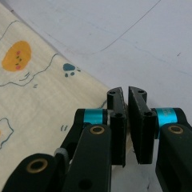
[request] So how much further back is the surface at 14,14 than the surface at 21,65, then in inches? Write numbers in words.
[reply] Two inches
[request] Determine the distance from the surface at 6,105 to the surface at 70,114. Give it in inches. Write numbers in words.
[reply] Three inches
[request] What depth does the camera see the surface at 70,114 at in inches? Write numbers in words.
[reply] Five inches
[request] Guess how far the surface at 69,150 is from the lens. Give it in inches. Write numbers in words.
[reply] Three inches
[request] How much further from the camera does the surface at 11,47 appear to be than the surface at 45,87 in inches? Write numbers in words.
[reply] Two inches
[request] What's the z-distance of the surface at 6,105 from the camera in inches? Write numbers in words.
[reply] Six inches
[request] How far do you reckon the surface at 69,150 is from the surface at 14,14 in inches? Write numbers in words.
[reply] Nine inches
